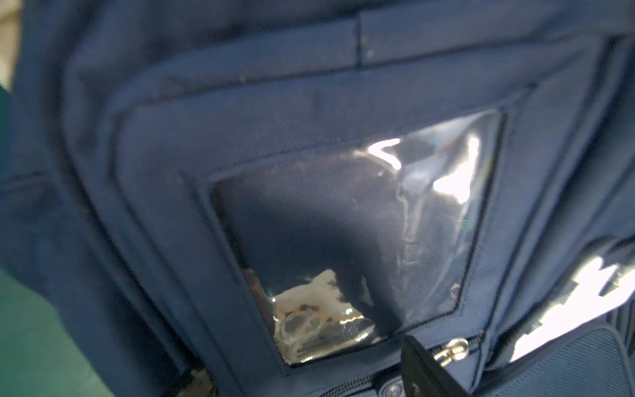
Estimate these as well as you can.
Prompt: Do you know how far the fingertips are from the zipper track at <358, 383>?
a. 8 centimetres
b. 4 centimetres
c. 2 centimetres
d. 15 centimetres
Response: b. 4 centimetres

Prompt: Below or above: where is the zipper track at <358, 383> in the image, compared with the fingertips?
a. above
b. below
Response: b. below

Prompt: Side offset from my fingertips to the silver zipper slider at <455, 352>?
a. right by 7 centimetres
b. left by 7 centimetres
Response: a. right by 7 centimetres

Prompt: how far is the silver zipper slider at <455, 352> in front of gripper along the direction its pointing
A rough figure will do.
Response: 1 centimetre.

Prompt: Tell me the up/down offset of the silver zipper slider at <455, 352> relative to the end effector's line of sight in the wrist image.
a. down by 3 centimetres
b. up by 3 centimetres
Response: a. down by 3 centimetres

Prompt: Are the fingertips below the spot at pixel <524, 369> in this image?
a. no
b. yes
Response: a. no

